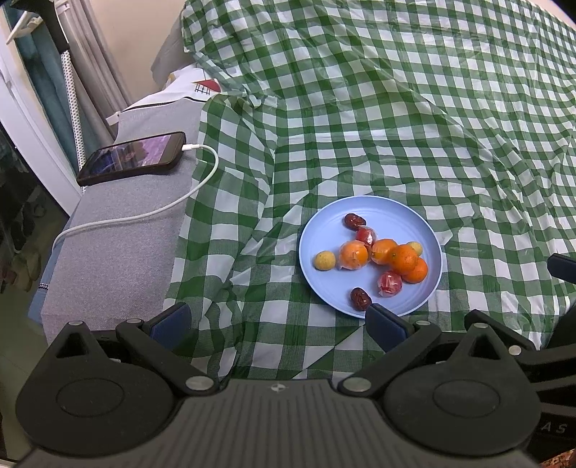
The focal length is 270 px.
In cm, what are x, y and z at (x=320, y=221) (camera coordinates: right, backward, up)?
(5.9, -38.5, 2.7)

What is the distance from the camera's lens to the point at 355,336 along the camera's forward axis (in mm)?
289

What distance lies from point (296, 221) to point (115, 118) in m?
0.646

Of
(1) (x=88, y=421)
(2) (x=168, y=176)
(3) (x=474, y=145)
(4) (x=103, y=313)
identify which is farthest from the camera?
(3) (x=474, y=145)

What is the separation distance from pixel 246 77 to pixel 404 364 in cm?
64.9

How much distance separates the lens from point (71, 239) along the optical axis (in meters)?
0.229

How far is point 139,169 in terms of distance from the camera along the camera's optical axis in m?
0.287

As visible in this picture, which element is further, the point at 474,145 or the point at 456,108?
the point at 456,108

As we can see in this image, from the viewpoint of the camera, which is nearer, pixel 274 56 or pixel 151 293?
pixel 151 293

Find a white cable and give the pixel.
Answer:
(162,209)

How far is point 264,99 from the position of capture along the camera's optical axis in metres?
0.549

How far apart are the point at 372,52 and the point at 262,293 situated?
537mm

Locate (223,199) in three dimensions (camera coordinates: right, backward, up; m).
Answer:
(-0.076, -0.353, 0.055)

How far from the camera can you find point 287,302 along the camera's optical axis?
0.328 meters

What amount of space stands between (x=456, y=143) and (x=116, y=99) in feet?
3.342

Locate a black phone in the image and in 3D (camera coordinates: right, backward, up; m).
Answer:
[133,157], at (-0.192, -0.300, 0.108)

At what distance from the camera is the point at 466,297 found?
0.289 meters

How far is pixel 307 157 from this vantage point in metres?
0.504

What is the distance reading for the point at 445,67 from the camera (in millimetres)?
457

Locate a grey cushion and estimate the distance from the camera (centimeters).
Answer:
(116, 252), 23.1 centimeters
